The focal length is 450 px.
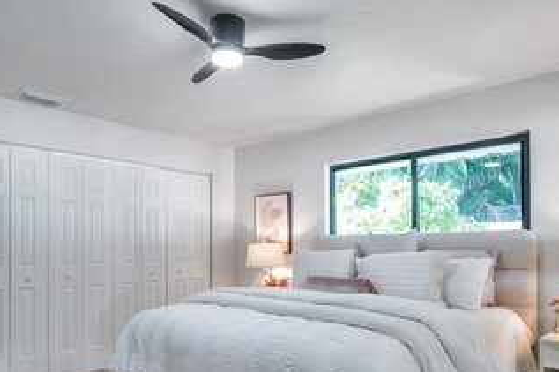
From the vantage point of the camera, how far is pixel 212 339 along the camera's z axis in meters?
2.29

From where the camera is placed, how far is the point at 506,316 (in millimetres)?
2905

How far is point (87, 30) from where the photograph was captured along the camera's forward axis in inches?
108

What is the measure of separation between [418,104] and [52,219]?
339cm

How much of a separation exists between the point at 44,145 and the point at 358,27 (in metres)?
2.88

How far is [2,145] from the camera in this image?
3823 mm

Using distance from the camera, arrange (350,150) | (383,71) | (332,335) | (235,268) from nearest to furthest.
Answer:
1. (332,335)
2. (383,71)
3. (350,150)
4. (235,268)

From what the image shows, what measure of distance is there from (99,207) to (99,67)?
1.58m

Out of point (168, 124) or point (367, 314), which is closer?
point (367, 314)

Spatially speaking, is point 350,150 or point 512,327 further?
point 350,150

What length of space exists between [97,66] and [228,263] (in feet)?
9.68

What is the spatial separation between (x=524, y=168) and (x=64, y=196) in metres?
3.85

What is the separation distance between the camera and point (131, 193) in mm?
4625

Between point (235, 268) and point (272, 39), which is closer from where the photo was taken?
point (272, 39)

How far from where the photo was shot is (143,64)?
10.5 feet

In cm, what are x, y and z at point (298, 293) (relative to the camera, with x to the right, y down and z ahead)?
(13, 78, 312)

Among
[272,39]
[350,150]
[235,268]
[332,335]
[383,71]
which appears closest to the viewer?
[332,335]

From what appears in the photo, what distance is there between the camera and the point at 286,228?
4946 mm

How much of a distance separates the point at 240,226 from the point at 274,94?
85.3 inches

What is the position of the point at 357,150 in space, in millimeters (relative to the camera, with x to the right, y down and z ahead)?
(744, -302, 4477)

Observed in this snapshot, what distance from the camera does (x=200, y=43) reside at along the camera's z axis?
9.44 feet

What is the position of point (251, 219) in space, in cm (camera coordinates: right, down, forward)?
(-34, 44, 537)

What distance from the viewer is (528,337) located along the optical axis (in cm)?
301
